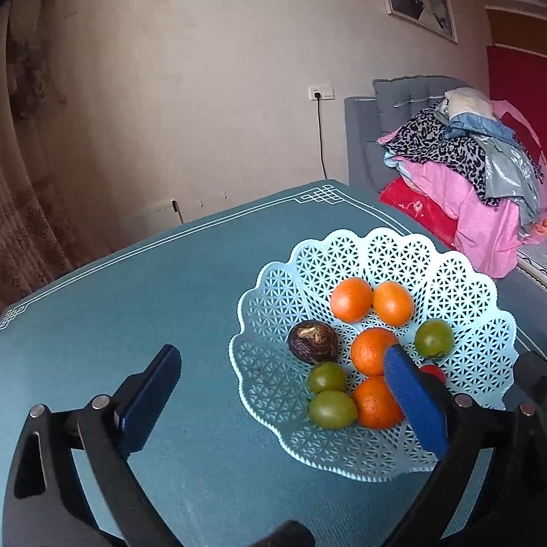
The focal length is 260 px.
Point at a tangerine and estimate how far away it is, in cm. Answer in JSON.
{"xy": [351, 297], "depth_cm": 21.7}
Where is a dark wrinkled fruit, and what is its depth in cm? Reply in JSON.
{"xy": [312, 341], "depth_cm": 19.1}
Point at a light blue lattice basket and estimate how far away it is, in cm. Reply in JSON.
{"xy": [290, 293], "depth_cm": 23.2}
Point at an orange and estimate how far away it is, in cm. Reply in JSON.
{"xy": [370, 344], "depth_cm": 17.0}
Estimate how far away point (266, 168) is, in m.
1.39
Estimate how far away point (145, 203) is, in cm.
119.7
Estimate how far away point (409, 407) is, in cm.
8.0
